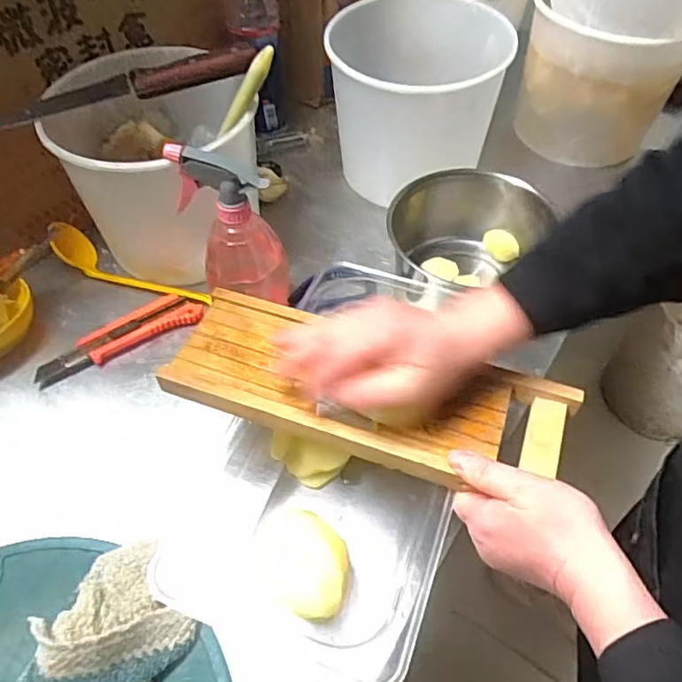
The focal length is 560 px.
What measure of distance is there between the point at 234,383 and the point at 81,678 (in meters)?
0.221

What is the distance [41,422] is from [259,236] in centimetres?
29.1

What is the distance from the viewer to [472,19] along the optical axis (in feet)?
2.188

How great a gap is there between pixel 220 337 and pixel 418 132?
1.239ft

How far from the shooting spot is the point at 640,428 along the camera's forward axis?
1358 millimetres

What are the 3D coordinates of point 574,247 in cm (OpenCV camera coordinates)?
(15.5, -6.2, 37.3)

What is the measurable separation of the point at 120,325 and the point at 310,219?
0.263 metres

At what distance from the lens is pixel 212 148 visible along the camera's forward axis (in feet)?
1.667

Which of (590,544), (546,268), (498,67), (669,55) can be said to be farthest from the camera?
(669,55)

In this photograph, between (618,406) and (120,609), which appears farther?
(618,406)

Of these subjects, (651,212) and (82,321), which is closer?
(651,212)

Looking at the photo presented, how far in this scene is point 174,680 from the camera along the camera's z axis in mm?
407

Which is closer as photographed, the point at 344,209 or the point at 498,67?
the point at 498,67

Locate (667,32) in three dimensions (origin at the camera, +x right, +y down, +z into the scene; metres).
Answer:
(0.361, -0.341, 0.621)

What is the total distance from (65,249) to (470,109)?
1.602 feet

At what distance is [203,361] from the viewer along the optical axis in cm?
44.0

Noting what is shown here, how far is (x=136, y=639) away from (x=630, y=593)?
322mm

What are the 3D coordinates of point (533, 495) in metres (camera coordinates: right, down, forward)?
(0.118, 0.094, 0.343)

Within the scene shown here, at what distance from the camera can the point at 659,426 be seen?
1.349 metres

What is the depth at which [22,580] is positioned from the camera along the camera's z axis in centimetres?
44.6

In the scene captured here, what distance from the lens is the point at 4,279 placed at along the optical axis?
1.954ft

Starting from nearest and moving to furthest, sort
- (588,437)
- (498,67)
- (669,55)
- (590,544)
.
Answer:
(590,544) < (498,67) < (669,55) < (588,437)

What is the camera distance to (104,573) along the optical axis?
0.423m
